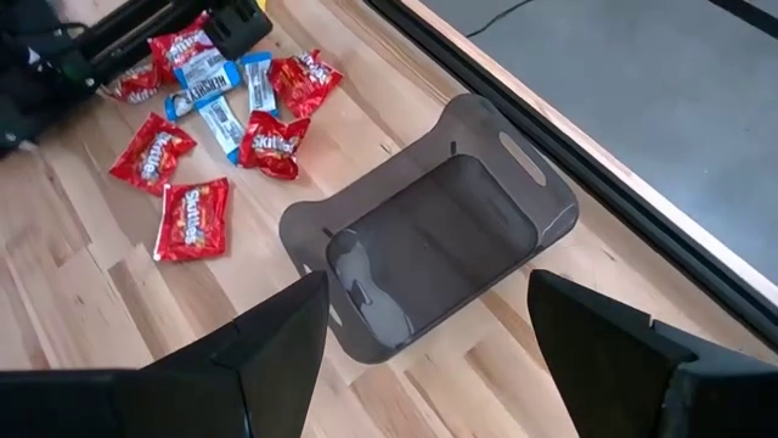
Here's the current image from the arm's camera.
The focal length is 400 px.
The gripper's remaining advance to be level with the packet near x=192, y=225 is 27.1cm.
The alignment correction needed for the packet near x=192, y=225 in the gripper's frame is 21.6cm left and 9.0cm down.
